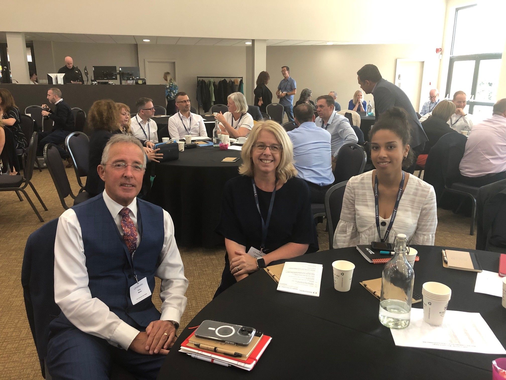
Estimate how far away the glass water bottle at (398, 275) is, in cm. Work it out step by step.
Edges: (402, 233), (393, 328)
Actual size ≈ 29.6 cm
Apparent size = √((402 − 393)² + (328 − 233)²) = 95 px
Focal length ≈ 380 px
Depth = focal length × actual size ÷ apparent size = 380 × 29.6 ÷ 95 = 118.4 cm
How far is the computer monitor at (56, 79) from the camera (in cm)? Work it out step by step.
Edges: (47, 74), (64, 74)
Actual size ≈ 37.1 cm
Apparent size = 64 − 47 = 17 px
Depth = focal length × actual size ÷ apparent size = 380 × 37.1 ÷ 17 = 829.3 cm
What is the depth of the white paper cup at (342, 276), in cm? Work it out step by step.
Edges: (343, 260), (343, 291)
Actual size ≈ 11.4 cm
Apparent size = 291 − 260 = 31 px
Depth = focal length × actual size ÷ apparent size = 380 × 11.4 ÷ 31 = 139.7 cm
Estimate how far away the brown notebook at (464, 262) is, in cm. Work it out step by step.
Edges: (442, 257), (479, 262)
Actual size ≈ 15.7 cm
Apparent size = √((479 − 442)² + (262 − 257)²) = 37 px
Depth = focal length × actual size ÷ apparent size = 380 × 15.7 ÷ 37 = 161.2 cm
